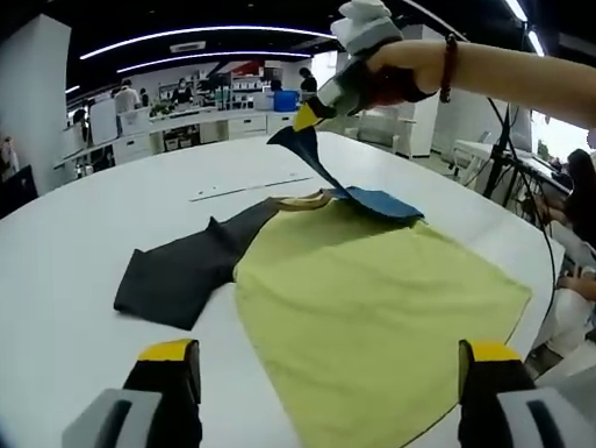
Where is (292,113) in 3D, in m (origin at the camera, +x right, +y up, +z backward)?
(-0.085, 1.183, -2.457)

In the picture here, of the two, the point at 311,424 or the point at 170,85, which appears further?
the point at 170,85

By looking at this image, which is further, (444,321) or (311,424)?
(444,321)

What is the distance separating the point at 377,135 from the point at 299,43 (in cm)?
457.1

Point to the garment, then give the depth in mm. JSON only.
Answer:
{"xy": [372, 315], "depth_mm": 237}

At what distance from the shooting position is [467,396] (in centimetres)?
5.7

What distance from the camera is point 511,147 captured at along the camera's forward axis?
0.550 m

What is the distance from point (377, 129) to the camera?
8.903 feet

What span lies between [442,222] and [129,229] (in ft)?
2.041

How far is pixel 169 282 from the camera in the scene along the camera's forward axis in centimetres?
27.5

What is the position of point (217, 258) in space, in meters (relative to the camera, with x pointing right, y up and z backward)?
(-0.109, -0.045, -0.318)

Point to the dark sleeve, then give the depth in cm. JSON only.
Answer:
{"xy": [176, 281], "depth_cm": 27.7}

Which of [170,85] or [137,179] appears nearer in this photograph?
[137,179]

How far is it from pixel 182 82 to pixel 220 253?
6.250 meters

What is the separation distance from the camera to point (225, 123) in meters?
2.250

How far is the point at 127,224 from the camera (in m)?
0.430

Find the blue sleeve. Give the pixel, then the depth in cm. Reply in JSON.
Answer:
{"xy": [367, 197], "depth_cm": 49.7}

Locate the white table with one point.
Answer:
(48, 270)

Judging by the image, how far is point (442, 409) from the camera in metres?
0.139

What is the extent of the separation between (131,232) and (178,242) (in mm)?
143

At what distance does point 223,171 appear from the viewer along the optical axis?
2.209ft
